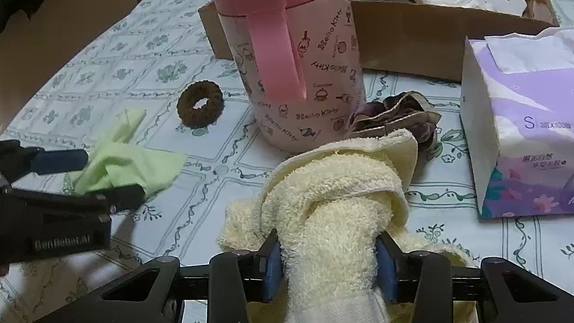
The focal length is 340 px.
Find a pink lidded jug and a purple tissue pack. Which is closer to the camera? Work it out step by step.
Pink lidded jug: pixel (294, 48), depth ~ 17.8 cm
Purple tissue pack: pixel (571, 134), depth ~ 12.4 cm
Comparison: 12.4 < 17.8
Closer: purple tissue pack
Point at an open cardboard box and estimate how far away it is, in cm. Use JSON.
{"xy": [421, 30], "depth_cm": 23.7}
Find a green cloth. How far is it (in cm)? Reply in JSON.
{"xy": [126, 161], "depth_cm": 23.3}
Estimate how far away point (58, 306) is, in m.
0.17
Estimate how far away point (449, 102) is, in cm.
24.6
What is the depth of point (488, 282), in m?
0.07
